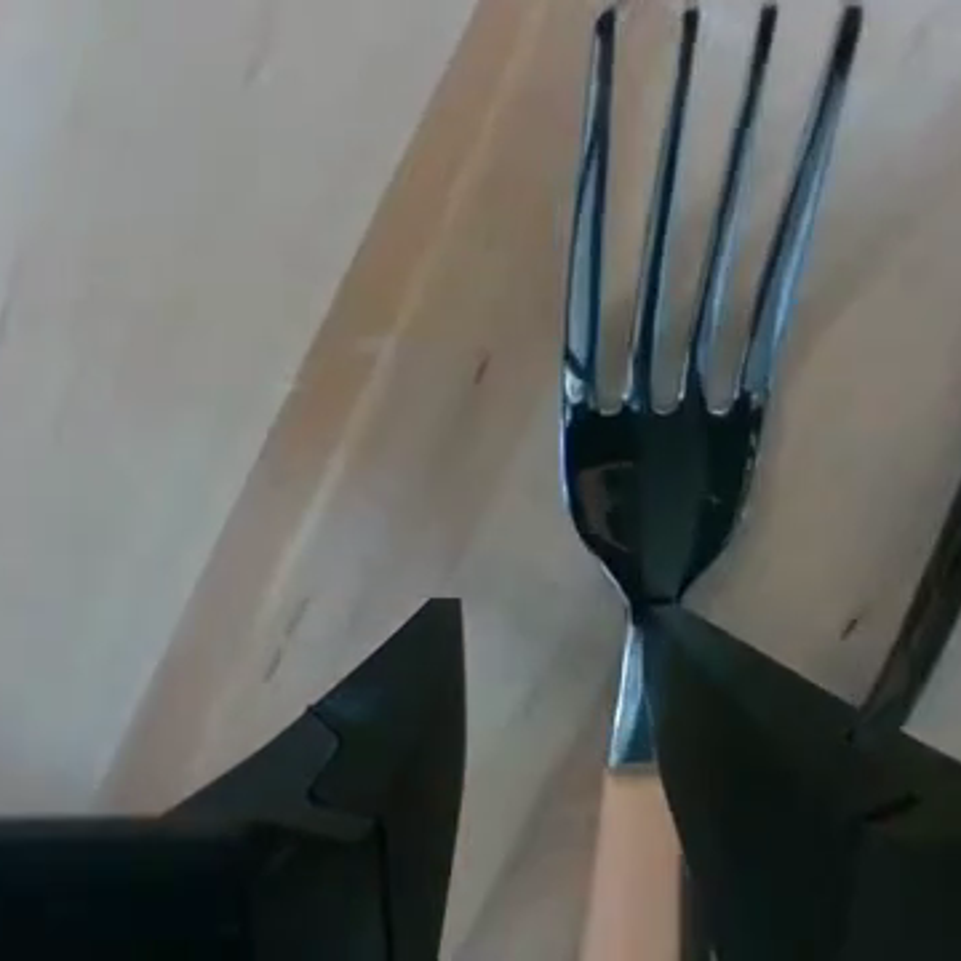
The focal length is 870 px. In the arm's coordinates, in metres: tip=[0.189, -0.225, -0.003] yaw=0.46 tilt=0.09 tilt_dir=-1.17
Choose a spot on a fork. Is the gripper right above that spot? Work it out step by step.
Fork: at (660, 449)
Where the gripper would land: (556, 612)
Offset right in the image: about 0.011 m
Offset up in the image: about 0.025 m
Image right, in the arm's axes = (cos(yaw), sin(yaw)) = (cos(0.46), sin(0.46)) = (0.896, 0.444)
Image up, in the arm's axes = (-sin(yaw), cos(yaw)) = (-0.444, 0.896)
Move = offset right * image right + offset up * image up = 0.011 * (0.896, 0.444) + 0.025 * (-0.444, 0.896) = (-0.001, 0.027) m
Target = tip + move = (0.189, -0.225) + (-0.001, 0.027) = (0.188, -0.198) m
Length of the move = sqrt((-0.001)^2 + 0.027^2) = 0.027 m
Lined up (within 0.02 m)? 0.027 >= 0.02, so no
